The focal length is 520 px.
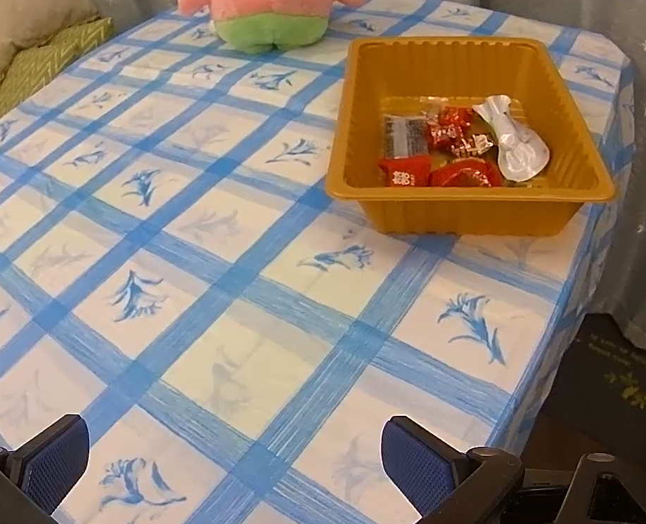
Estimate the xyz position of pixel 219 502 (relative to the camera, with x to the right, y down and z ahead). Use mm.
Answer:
(-58, 142, 284)

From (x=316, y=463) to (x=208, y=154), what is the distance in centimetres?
36.3

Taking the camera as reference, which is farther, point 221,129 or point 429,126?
point 221,129

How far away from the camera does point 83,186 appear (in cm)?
53.8

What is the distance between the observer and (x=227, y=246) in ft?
1.450

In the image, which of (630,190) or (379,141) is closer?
(379,141)

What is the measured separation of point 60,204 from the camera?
0.520 m

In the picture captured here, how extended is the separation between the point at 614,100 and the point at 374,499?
1.776 ft

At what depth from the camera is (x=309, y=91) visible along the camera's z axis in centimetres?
61.4

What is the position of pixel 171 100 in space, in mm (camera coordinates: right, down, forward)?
(-192, -216, 649)

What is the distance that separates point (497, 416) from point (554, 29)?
0.662 meters

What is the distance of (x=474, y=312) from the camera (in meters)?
0.366

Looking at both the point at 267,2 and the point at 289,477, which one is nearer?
the point at 289,477

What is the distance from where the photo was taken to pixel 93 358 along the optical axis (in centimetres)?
37.0

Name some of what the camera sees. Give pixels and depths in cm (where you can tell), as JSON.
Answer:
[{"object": "brown tray", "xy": [469, 215], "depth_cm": 39.4}, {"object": "wrapped snacks", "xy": [455, 149]}]

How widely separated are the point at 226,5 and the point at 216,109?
0.163 metres

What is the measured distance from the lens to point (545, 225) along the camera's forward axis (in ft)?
1.295

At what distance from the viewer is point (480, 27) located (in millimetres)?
723
